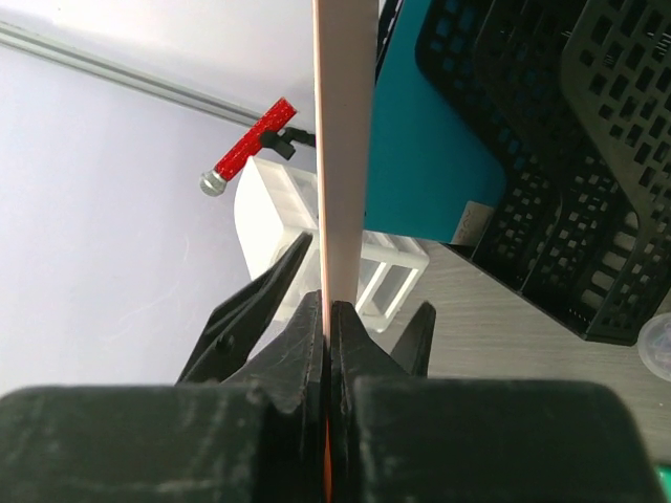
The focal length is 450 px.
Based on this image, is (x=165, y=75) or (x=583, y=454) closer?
(x=583, y=454)

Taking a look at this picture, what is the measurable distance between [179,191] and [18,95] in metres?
0.314

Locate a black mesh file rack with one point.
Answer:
(583,157)

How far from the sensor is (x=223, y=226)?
38.14 inches

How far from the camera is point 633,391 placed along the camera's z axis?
1.479 feet

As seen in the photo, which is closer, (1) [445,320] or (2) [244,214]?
(1) [445,320]

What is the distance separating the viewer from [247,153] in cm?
83.1

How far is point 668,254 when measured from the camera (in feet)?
1.364

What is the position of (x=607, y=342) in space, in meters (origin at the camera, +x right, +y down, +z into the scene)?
(0.264, 0.088, 0.436)

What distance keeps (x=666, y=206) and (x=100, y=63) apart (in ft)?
3.009

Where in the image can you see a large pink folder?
(344, 126)

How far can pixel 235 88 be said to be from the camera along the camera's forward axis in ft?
3.001

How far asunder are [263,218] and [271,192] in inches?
1.66

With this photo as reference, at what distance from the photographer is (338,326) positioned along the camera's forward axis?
4.38 inches

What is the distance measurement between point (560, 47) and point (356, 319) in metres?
0.360

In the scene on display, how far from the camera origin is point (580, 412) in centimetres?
3.2

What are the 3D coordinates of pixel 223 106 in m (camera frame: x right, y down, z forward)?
(-0.239, -0.310, 0.967)

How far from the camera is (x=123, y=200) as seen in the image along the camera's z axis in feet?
2.848

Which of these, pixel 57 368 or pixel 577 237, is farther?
pixel 57 368

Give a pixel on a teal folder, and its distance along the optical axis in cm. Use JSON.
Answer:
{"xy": [420, 136], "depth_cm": 45.3}
